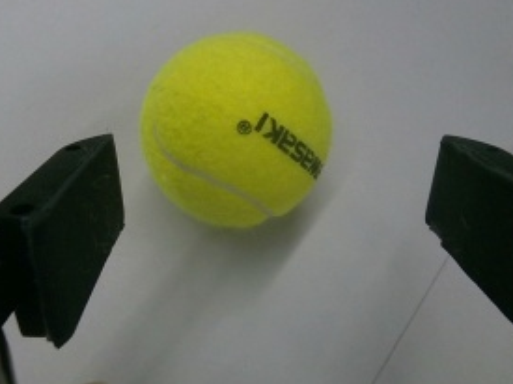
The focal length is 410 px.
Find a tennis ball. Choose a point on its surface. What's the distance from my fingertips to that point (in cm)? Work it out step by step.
Where the fingertips would meet: pixel (267, 176), depth ≈ 10.8 cm
Tennis ball: pixel (237, 123), depth ≈ 11.5 cm
Ahead = object depth − fingertip depth = 11.5 − 10.8 = 0.7 cm
Right of the fingertips ≈ -0.8 cm
Down from the fingertips ≈ -1.5 cm
Straight-line distance = √(ahead² + right² + down²) = √(0.7² + (-0.8)² + (-1.5)²) = 1.8 cm
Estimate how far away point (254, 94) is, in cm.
11.7
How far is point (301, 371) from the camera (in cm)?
14.4
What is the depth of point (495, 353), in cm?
15.5
